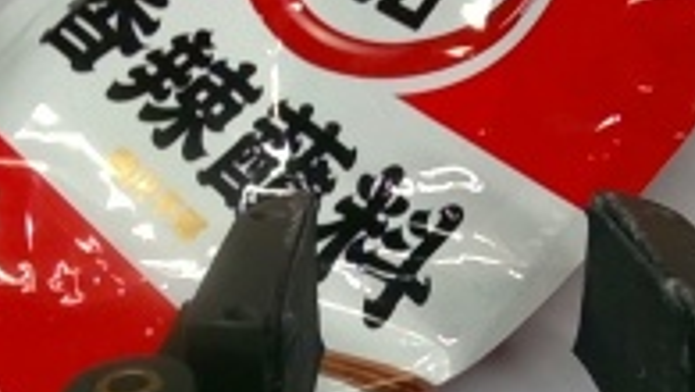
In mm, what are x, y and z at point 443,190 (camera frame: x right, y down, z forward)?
(18, -1, 144)

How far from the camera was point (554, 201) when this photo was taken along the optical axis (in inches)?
5.43

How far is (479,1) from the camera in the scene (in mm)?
159

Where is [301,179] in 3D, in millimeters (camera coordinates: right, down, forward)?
(-9, -3, 152)

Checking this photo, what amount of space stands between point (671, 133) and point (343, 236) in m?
0.063

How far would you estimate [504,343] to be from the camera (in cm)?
13.6

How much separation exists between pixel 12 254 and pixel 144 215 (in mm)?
28

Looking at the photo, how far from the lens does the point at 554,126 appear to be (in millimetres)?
145

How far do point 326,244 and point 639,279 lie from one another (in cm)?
7.2

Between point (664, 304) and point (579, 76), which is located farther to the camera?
point (579, 76)

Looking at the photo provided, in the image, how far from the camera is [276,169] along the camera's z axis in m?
0.154

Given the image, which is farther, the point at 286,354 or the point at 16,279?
the point at 16,279

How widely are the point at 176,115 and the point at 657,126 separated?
96mm

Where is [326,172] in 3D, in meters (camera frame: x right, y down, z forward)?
(-0.004, -0.004, 0.151)

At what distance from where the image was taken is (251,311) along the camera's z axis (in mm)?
75

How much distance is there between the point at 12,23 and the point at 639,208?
0.163 m

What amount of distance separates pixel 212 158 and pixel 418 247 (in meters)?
0.047

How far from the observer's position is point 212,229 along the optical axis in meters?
0.152

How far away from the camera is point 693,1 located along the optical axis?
0.147 m

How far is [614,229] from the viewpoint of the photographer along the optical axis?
0.289ft

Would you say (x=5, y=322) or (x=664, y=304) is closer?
(x=664, y=304)
